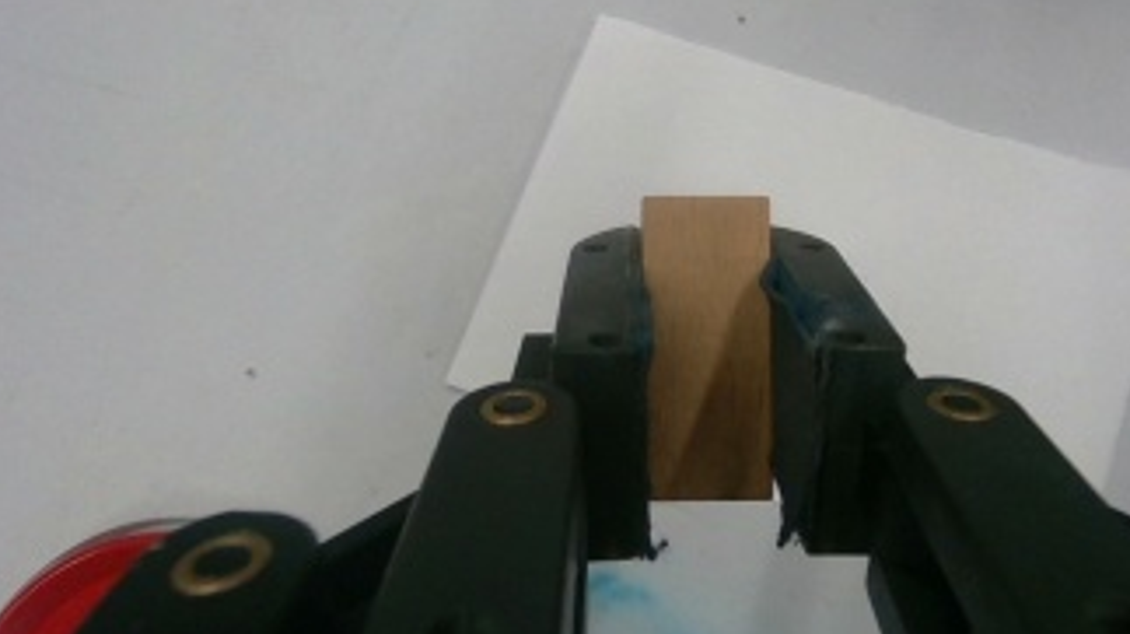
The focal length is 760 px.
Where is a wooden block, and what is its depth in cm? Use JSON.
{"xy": [708, 345], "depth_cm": 9.9}
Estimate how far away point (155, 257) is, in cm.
19.0
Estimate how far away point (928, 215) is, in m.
0.184
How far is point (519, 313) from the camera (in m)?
0.183
